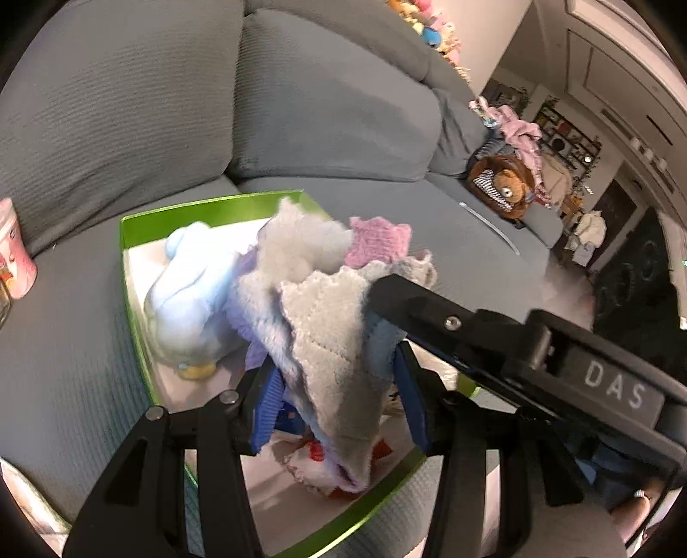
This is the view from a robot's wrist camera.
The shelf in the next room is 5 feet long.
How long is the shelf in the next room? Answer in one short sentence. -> It is 5 feet long.
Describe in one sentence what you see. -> My black gripper is around a fuzzy, light grey item over an open green-edged box of soft things, which rests on a grey sofa in a room.
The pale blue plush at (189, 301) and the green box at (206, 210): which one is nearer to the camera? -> That's the pale blue plush.
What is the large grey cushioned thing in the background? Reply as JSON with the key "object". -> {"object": "sofa"}
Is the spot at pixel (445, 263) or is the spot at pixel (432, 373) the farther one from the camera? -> Probably the spot at pixel (445, 263).
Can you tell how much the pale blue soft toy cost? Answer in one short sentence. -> No, I can't tell its price from the photo.
